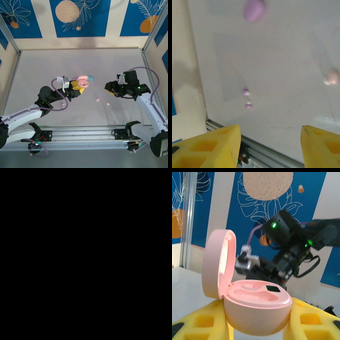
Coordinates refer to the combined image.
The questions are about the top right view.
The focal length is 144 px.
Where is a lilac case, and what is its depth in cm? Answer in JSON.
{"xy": [254, 8], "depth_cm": 31.5}
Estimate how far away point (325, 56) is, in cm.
23.9
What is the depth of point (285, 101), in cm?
32.4
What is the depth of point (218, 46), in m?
0.525
